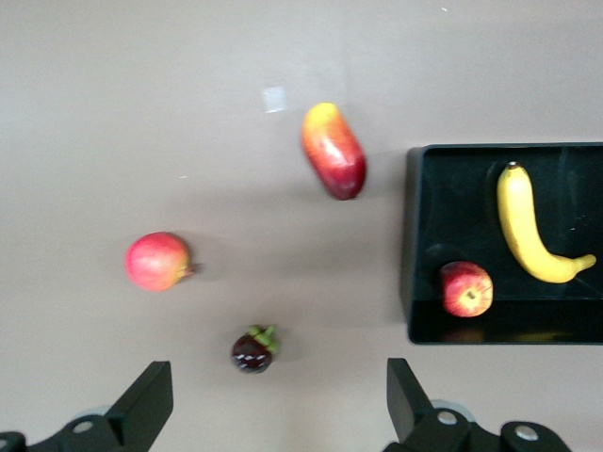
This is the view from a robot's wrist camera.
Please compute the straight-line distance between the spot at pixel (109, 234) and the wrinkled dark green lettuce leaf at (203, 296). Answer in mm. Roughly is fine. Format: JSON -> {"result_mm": null}
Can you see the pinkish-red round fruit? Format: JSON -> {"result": true}
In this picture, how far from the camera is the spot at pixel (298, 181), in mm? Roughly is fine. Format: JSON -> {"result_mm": 497}
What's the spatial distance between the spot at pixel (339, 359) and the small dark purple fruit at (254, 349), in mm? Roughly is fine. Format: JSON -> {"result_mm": 142}
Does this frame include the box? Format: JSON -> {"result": true}
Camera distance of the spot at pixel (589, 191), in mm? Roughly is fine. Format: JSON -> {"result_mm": 486}
